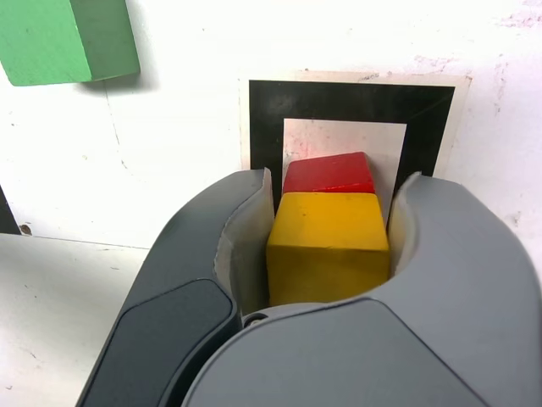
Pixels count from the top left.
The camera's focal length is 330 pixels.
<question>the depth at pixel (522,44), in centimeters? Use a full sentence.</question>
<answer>In this image, the depth of pixel (522,44) is roughly 14.2 centimeters.</answer>
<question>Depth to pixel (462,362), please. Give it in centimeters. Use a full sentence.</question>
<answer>Pixel (462,362) appears at a camera distance of 5.1 centimeters.</answer>
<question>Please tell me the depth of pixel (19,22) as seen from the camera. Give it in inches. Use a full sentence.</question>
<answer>The camera is separated from pixel (19,22) by 5.1 inches.</answer>
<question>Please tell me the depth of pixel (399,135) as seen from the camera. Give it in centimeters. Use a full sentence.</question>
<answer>From the viewpoint of this photo, pixel (399,135) is 16.7 centimeters away.</answer>
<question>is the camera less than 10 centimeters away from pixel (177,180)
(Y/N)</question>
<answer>N</answer>
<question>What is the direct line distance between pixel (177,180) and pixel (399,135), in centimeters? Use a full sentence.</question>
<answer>The actual distance between pixel (177,180) and pixel (399,135) is close to 12.6 centimeters.</answer>
